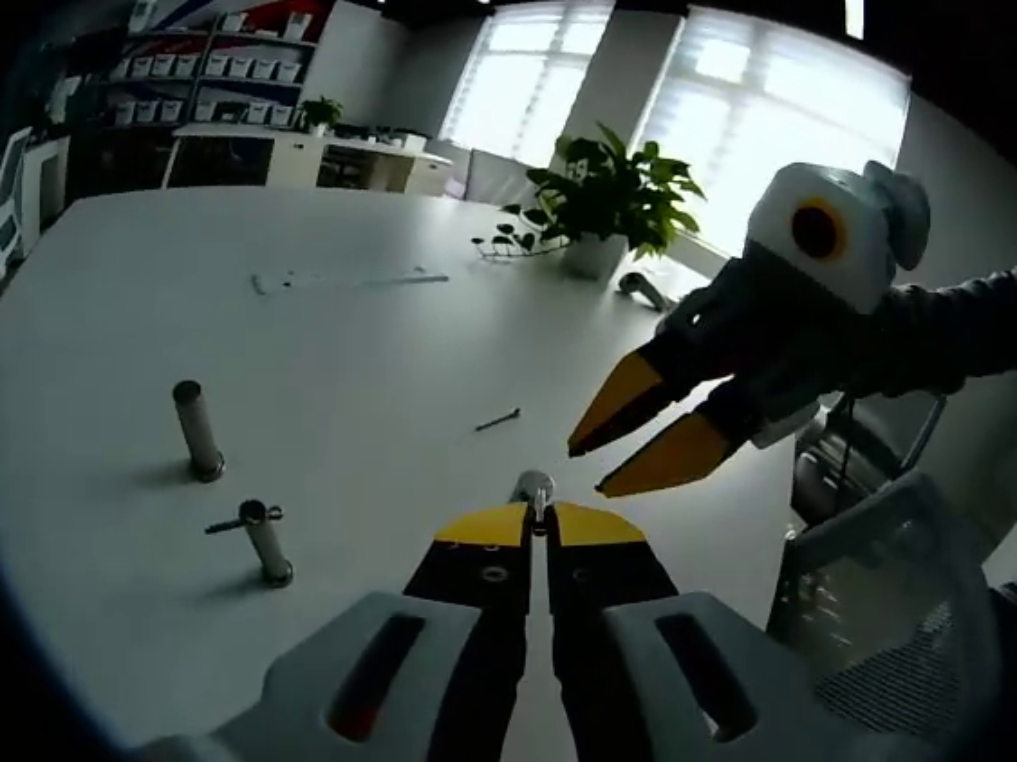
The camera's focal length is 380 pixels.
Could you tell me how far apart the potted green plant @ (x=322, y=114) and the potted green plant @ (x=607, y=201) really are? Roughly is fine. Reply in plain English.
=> It comes to 114 inches.
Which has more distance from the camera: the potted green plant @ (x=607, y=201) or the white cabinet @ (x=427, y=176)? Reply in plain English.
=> The white cabinet.
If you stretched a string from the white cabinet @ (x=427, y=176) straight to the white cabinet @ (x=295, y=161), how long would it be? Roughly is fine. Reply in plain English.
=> They're about 47 inches apart.
